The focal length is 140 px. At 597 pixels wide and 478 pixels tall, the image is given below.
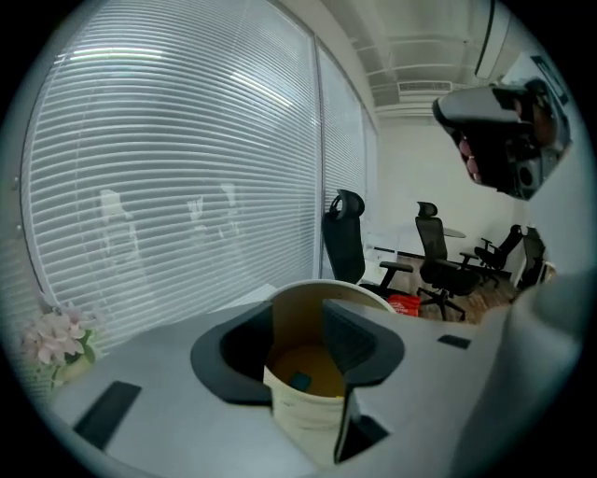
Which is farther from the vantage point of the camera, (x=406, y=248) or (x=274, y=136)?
(x=406, y=248)

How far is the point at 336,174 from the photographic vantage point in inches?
35.49

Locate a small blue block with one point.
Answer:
(299, 381)

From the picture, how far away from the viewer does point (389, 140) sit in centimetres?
221.9

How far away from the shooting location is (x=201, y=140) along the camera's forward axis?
0.284 m

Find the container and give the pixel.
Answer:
(307, 414)

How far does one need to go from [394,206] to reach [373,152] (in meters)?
1.105

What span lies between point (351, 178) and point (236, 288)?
1205 millimetres

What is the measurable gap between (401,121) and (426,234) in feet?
8.465

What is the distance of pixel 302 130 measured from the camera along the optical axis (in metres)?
0.578

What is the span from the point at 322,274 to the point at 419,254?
249.5 cm

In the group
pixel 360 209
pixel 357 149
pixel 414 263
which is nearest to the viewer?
pixel 360 209

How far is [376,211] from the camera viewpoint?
8.332 ft

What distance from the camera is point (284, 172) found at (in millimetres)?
543

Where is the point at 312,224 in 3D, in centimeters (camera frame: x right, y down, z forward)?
(7.7, -6.6, 76.9)

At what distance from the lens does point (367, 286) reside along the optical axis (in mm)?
960

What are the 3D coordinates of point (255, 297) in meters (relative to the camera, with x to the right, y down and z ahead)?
(-0.146, 0.208, 0.445)

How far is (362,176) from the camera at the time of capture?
144.7cm

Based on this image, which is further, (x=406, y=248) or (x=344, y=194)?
(x=406, y=248)
